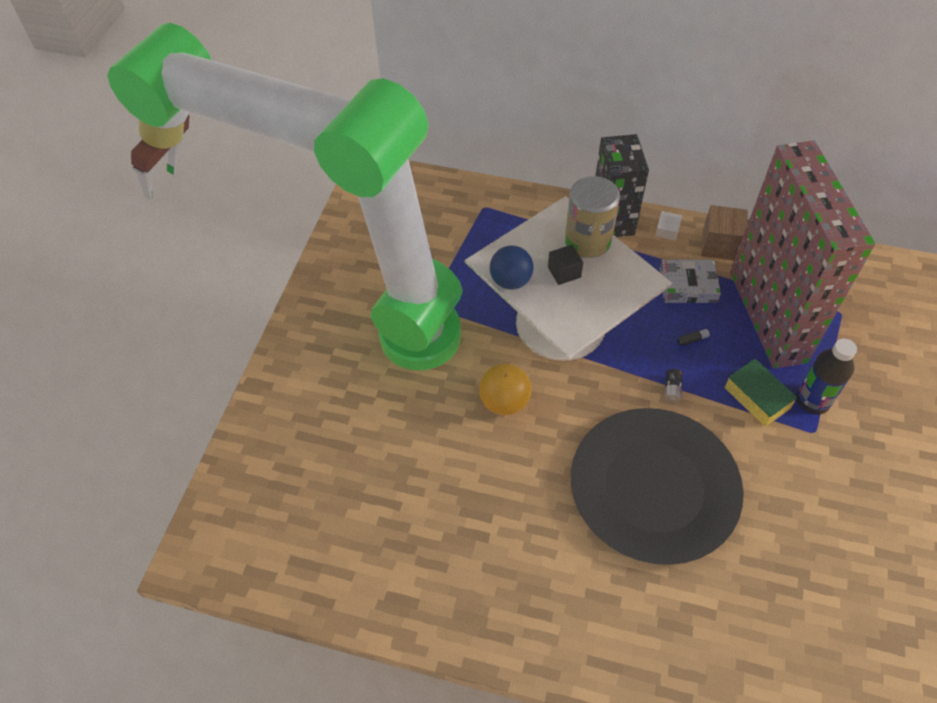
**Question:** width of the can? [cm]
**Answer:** 7 cm

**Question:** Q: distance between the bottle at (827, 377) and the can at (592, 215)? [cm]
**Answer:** 42 cm

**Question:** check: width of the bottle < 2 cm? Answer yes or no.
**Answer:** No

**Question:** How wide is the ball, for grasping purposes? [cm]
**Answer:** 6 cm

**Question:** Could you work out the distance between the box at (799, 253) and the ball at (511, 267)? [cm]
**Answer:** 42 cm

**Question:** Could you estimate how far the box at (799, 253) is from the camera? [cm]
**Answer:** 124 cm

